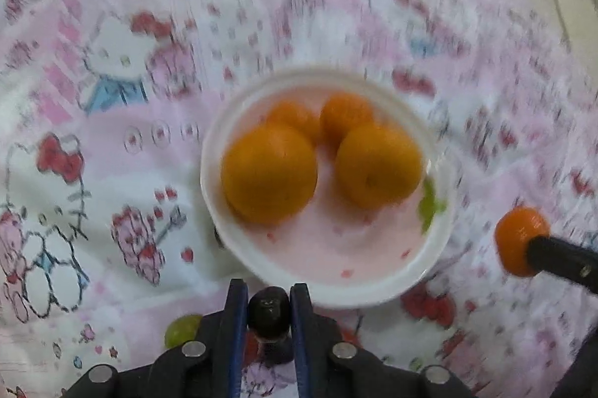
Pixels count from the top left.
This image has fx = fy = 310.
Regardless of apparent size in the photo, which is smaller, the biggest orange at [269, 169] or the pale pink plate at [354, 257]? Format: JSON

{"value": "biggest orange"}

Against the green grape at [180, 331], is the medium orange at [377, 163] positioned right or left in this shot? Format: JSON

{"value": "right"}

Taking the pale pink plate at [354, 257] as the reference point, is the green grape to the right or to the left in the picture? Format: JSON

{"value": "left"}

